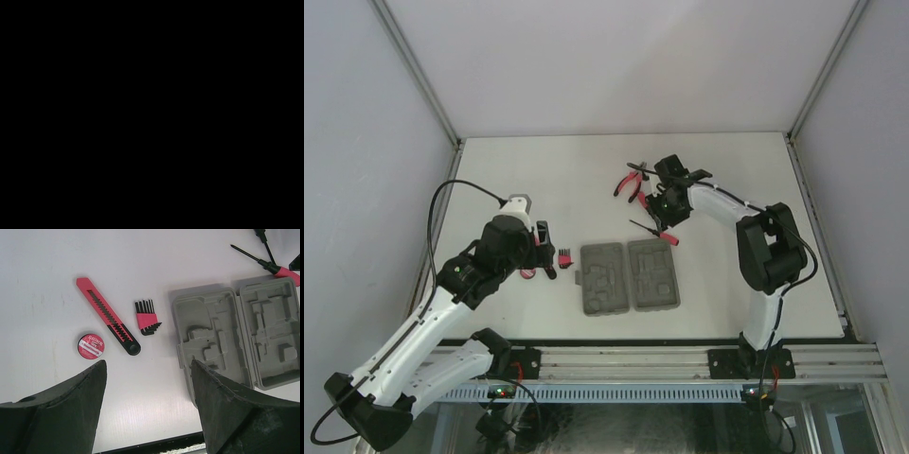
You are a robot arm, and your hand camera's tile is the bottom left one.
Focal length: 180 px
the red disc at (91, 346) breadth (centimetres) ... 4.2
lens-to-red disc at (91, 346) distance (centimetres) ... 30.0
